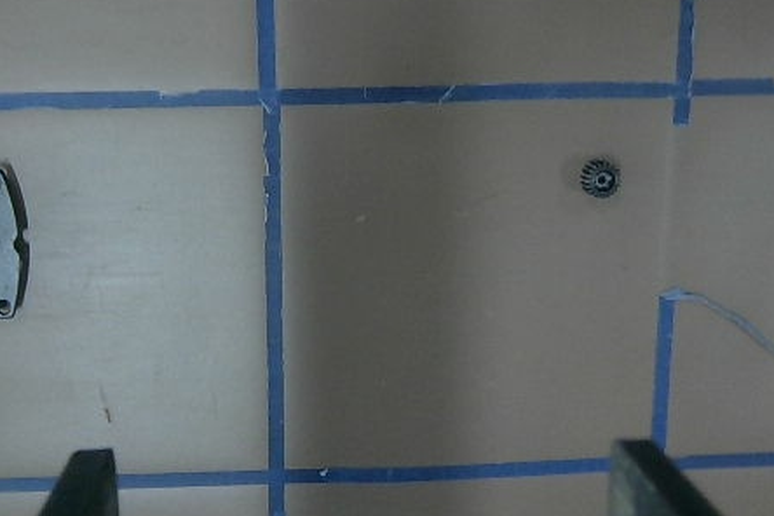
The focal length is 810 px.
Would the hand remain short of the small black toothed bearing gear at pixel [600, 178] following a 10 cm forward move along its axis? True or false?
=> true
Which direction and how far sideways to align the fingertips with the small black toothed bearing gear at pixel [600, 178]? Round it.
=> 16 cm right
